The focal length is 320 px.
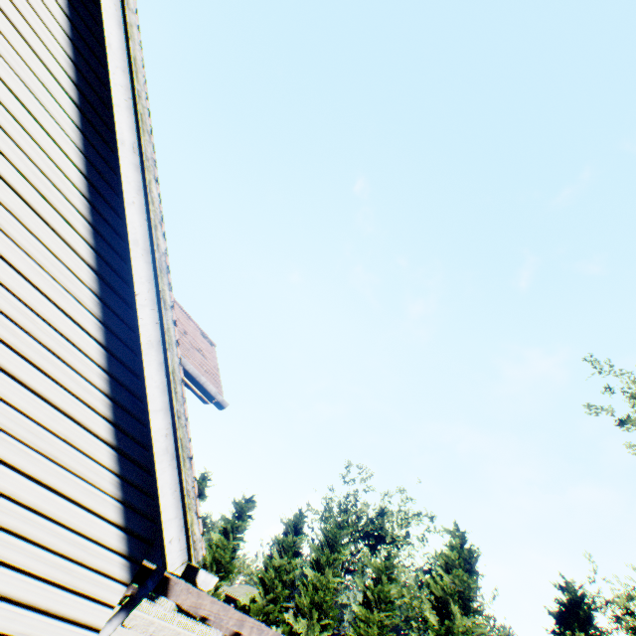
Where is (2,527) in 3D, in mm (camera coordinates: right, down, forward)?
(-2401, 1592, 2420)

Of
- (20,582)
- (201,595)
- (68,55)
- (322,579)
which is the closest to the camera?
(20,582)

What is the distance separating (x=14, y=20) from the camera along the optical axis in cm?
298

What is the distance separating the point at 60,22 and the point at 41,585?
5.29 m

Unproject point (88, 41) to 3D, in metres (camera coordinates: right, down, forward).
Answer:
(-2.53, -3.06, 3.52)

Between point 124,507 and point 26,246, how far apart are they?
2578 mm

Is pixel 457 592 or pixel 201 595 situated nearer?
pixel 201 595

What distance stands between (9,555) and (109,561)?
80 cm

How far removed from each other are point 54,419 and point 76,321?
89 centimetres

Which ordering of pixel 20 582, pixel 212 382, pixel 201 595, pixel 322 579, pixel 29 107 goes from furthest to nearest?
pixel 322 579 > pixel 212 382 > pixel 201 595 > pixel 29 107 > pixel 20 582

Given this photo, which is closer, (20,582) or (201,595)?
(20,582)

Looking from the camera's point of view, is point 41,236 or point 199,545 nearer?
point 41,236

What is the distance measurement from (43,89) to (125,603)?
5.03 m

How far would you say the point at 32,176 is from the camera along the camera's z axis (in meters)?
2.91

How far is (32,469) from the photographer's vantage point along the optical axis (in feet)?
8.54

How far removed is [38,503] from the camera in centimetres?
260

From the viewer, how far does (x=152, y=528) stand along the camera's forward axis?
3270mm

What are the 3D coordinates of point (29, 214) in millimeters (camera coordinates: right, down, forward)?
(-2587, -931, 2850)

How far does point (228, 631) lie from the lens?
519 centimetres

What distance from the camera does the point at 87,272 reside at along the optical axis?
10.3ft

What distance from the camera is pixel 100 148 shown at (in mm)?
3439

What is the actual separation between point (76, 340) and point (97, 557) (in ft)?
6.48

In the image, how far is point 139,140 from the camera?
3338mm
